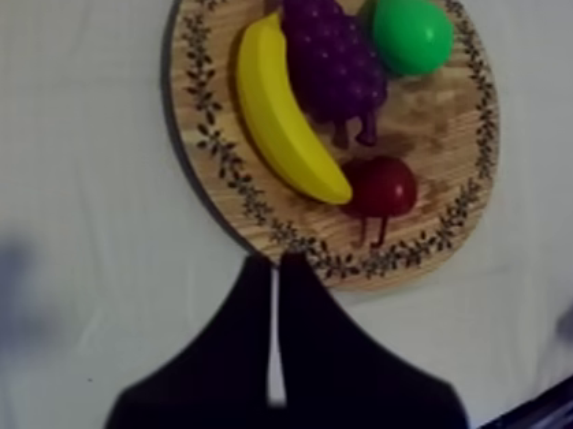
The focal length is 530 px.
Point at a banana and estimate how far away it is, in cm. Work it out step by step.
Pixel: (294, 153)
Edges: (246, 31), (316, 198)
Size in pixels = sqrt((316 - 246)^2 + (198 - 31)^2) = 181 px
True size: about 13.4 cm
Depth = focal length * true size / size in pixels = 530 * 13.4 / 181 = 39.2 cm
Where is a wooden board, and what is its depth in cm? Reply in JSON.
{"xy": [438, 114], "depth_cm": 47.7}
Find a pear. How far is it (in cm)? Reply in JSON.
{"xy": [413, 28], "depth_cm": 40.9}
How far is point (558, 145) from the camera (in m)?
0.559
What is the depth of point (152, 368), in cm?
33.8
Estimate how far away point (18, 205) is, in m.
0.319
